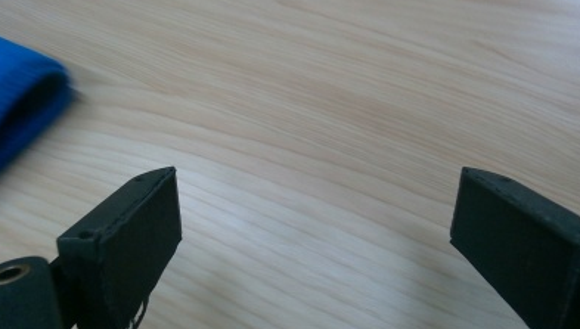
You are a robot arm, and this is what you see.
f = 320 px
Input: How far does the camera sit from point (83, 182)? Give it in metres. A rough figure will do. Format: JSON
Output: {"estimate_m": 0.14}
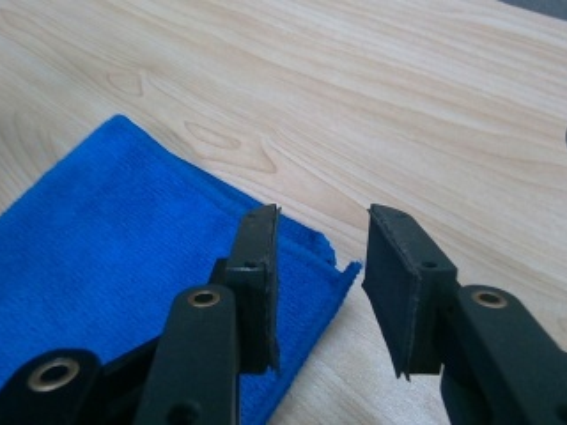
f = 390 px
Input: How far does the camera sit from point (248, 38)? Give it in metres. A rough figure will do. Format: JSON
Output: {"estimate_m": 0.25}
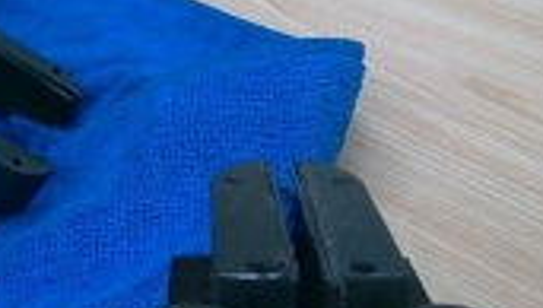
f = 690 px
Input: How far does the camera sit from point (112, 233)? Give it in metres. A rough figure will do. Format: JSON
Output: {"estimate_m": 0.19}
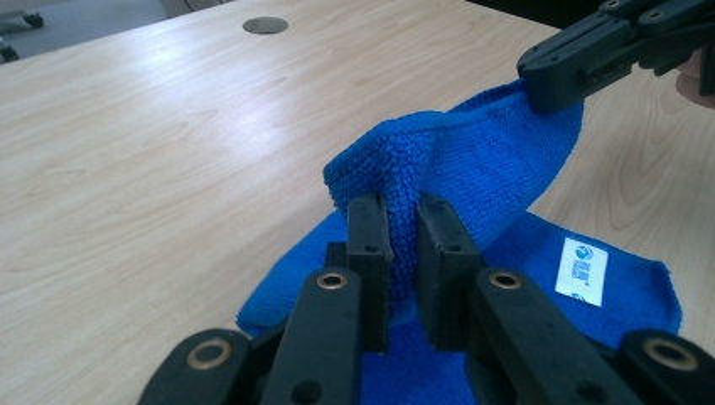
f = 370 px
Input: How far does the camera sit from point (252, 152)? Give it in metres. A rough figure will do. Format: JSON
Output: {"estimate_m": 0.25}
